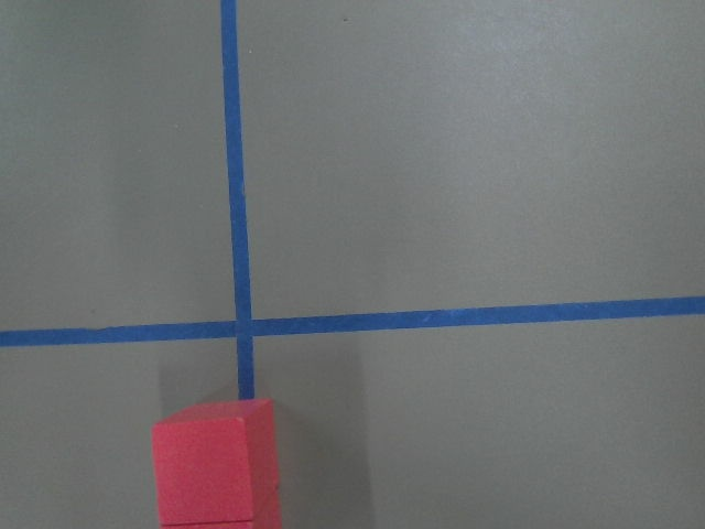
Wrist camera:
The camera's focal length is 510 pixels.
### So how far is the spot at [153, 302] from the spot at [11, 212]?
(a) 16.6 cm
(b) 11.6 cm
b

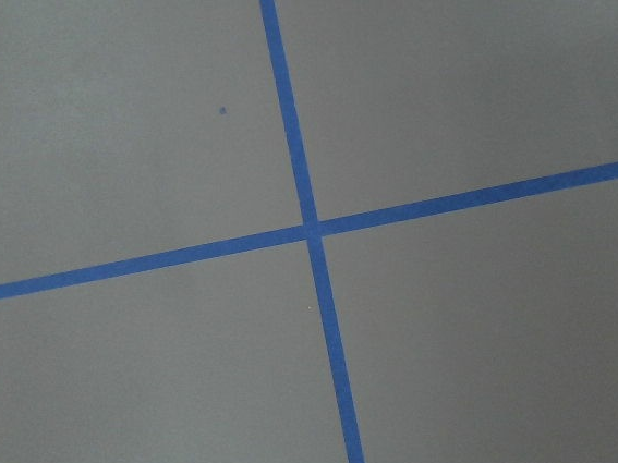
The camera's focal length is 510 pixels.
### So how far is the spot at [592, 277] from the spot at [99, 255]?
(a) 17.1 cm
(b) 34.9 cm
b

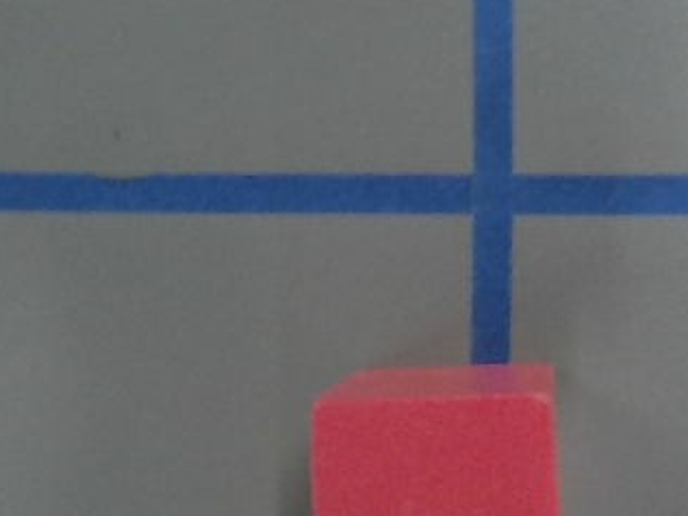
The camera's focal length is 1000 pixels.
### So how far is the spot at [35, 150] from the spot at [374, 87]?
(a) 9.0 cm
(b) 5.4 cm
a

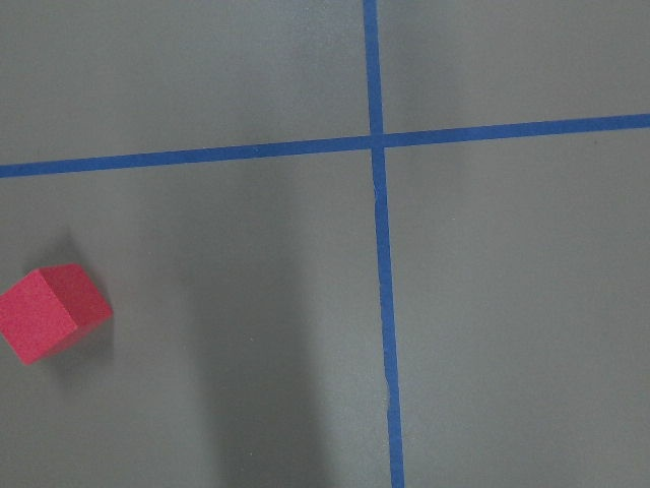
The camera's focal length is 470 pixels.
### So how far is the spot at [405, 28] from the spot at [256, 398]?
(a) 30.6 cm
(b) 21.6 cm
(c) 43.2 cm
(d) 15.3 cm
a

